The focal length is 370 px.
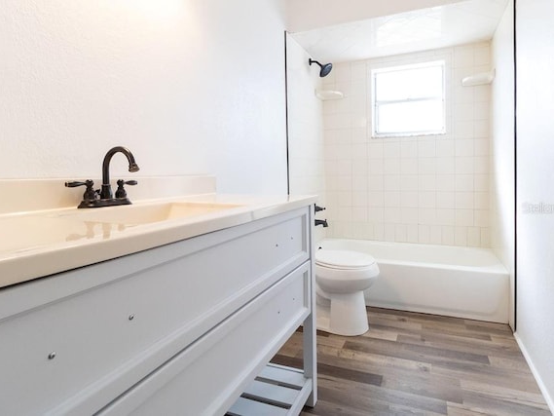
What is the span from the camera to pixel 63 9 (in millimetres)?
1091

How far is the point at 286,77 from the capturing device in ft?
8.66

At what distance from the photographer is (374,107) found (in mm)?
3423

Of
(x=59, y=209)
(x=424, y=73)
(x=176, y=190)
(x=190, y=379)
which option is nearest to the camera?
(x=190, y=379)

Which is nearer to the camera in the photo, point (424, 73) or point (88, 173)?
point (88, 173)

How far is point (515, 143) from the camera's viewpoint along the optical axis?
2161 millimetres

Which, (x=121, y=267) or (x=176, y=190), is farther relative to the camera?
(x=176, y=190)

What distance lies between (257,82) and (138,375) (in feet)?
6.25

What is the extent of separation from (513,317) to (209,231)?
2.22 meters

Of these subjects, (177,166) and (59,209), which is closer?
(59,209)

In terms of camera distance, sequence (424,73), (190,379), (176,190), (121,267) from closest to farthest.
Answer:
(121,267), (190,379), (176,190), (424,73)

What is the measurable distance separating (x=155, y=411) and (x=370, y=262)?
181 cm

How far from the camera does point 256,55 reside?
86.8 inches

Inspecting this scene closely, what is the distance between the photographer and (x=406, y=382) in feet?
5.72

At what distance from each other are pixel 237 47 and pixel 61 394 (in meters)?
1.87

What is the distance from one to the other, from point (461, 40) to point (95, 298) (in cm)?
330

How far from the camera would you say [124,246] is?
57cm

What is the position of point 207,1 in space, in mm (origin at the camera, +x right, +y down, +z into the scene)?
(-326, -971, 1742)

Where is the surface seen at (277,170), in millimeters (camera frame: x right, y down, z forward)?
(6, -251, 2524)

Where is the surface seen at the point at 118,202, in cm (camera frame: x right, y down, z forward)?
(-50, -2, 115)

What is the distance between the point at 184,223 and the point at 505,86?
8.28 ft

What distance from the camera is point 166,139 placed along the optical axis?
4.92ft

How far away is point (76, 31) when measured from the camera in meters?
1.13
